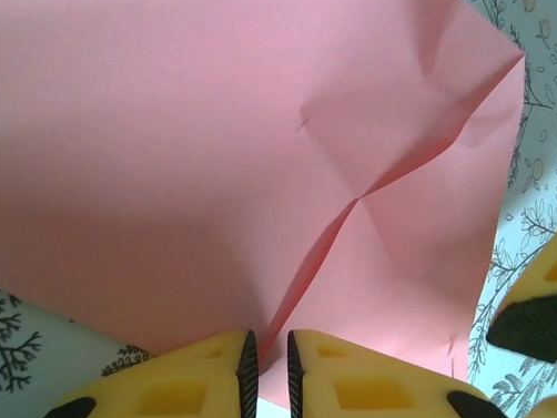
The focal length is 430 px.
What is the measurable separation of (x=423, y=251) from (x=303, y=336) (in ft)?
0.195

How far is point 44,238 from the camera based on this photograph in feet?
0.228

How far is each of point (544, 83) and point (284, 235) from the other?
140 mm

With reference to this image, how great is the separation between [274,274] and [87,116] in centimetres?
5.1

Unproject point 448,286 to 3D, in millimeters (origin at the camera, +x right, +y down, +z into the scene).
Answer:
(53, 24, 136)

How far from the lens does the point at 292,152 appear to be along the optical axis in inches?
3.84

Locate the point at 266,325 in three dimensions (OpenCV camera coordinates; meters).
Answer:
(-0.003, 0.026, 0.099)

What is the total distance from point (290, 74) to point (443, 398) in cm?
6.8

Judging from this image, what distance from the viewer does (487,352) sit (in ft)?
0.539

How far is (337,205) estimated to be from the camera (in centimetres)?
10.8

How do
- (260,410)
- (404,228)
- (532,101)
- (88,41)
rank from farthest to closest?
(532,101) > (404,228) > (260,410) > (88,41)

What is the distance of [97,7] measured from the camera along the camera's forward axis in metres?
0.070

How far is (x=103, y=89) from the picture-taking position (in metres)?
0.072

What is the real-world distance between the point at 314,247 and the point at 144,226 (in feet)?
0.139

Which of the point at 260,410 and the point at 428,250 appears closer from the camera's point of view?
the point at 260,410

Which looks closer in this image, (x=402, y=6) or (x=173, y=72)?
(x=173, y=72)

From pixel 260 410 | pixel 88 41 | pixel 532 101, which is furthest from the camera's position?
pixel 532 101

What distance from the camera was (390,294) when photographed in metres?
0.123

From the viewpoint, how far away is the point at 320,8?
0.098 metres

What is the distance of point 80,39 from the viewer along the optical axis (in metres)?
0.069

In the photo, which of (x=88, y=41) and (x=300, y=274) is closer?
(x=88, y=41)

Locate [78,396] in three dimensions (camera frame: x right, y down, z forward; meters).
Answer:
(-0.030, 0.028, 0.064)

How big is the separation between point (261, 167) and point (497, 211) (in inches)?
3.97
